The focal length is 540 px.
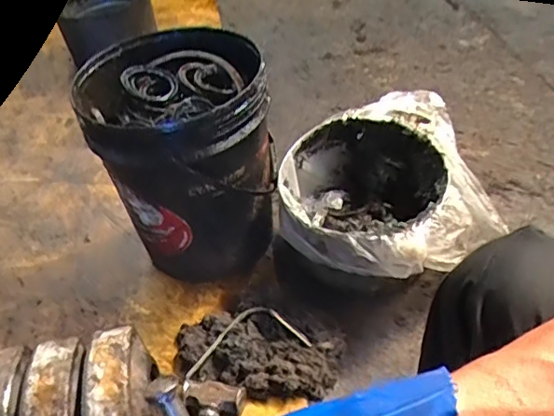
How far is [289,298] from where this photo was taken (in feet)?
3.304

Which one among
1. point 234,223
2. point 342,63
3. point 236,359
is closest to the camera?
point 236,359

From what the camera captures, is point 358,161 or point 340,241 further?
point 358,161

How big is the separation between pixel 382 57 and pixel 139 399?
197.6cm

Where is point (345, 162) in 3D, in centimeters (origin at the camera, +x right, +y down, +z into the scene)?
(15.8, -10.4, 124.5)

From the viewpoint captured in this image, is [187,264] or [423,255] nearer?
[423,255]

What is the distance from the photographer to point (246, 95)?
847 millimetres

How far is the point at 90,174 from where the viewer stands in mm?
1367

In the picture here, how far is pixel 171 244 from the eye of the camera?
100.9 centimetres

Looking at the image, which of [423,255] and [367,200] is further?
[367,200]

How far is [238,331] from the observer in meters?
0.941

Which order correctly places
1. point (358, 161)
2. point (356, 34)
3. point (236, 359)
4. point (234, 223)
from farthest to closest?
point (356, 34)
point (358, 161)
point (234, 223)
point (236, 359)

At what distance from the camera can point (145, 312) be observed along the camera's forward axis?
3.433 ft

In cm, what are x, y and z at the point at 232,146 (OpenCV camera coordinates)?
(-7.3, -10.0, 88.3)

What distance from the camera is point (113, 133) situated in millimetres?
813

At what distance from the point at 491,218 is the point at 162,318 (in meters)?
0.707

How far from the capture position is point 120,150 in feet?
2.735

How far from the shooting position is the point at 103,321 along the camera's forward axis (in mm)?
1038

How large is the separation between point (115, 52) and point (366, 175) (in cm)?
59.8

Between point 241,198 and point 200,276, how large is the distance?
20.8 centimetres

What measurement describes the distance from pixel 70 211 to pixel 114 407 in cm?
67.1

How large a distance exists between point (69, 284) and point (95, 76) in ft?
1.415

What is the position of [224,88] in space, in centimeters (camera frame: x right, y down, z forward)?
(-9.7, -22.1, 99.6)
